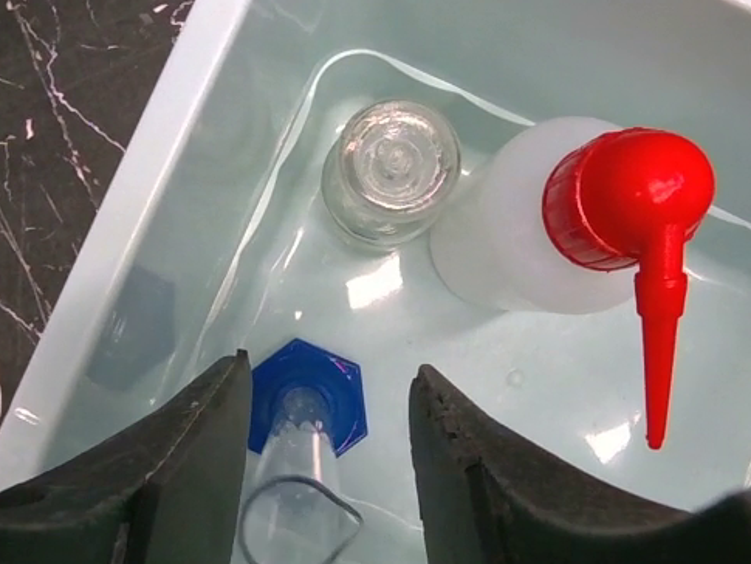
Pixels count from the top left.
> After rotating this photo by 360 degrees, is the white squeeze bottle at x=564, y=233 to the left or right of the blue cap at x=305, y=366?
right
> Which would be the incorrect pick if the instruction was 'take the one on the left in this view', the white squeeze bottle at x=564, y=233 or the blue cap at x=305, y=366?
the white squeeze bottle
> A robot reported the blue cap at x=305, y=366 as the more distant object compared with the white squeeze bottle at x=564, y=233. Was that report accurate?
yes
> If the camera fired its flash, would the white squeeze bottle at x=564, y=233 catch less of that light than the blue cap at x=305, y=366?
no
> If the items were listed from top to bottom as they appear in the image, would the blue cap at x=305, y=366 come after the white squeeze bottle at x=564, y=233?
yes
